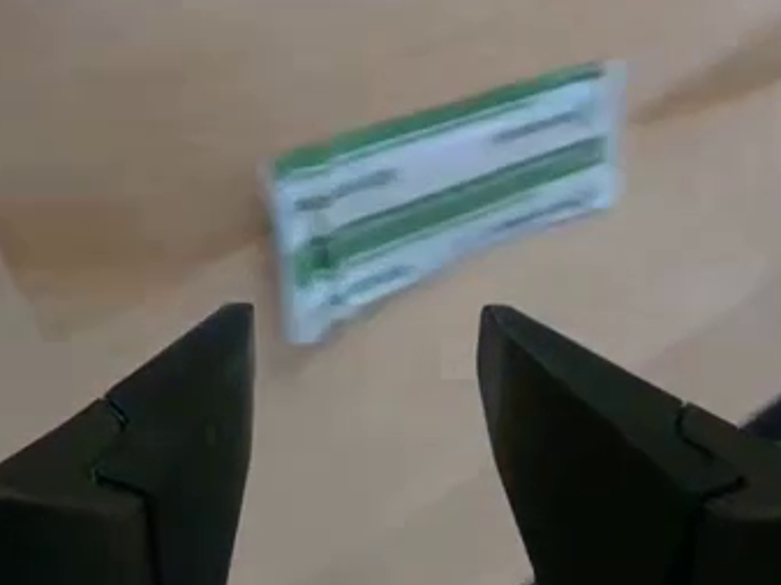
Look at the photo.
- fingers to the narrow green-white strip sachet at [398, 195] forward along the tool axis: 4.7 centimeters.
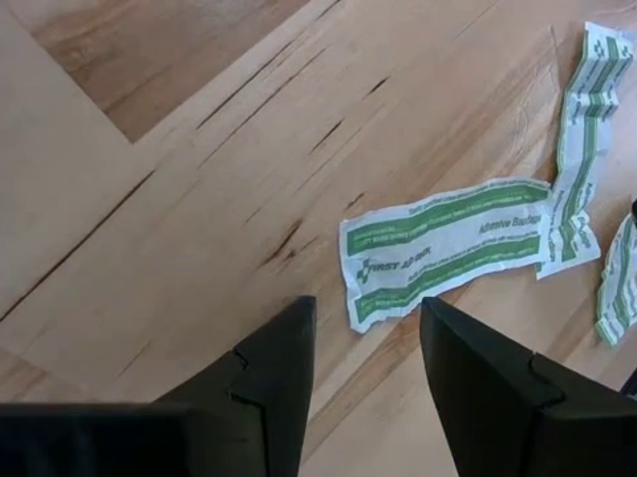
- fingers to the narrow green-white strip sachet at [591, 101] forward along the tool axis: 4.4 centimeters.
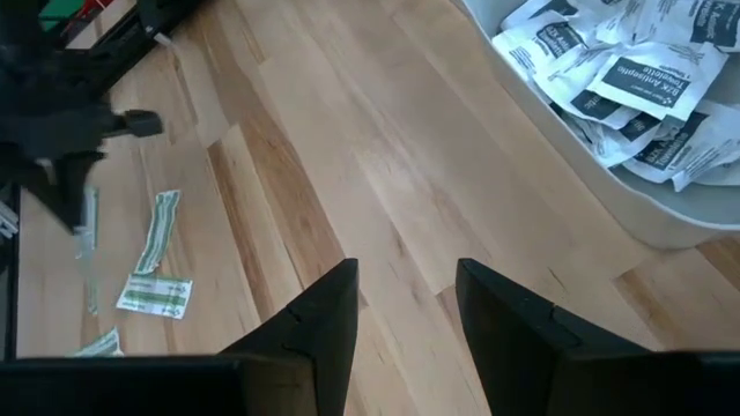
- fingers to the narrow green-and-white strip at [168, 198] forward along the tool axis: 26.8 centimeters.
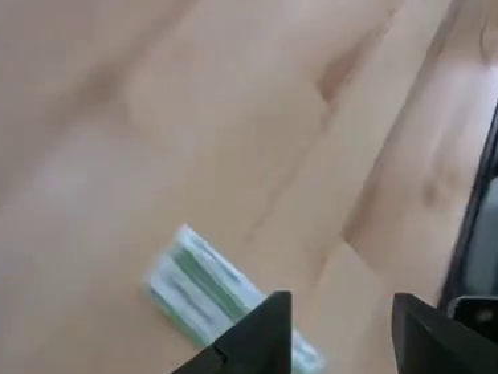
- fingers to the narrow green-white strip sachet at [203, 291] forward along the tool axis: 5.9 centimeters.
